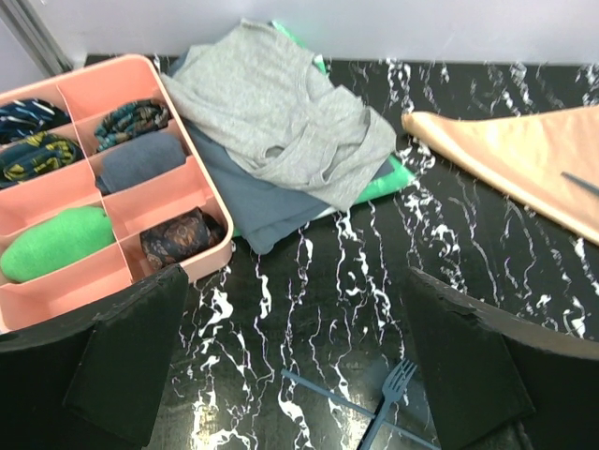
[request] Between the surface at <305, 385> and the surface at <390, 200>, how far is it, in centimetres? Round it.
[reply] 26
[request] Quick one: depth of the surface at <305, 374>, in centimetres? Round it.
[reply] 41
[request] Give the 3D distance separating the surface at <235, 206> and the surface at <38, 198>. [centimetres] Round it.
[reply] 24
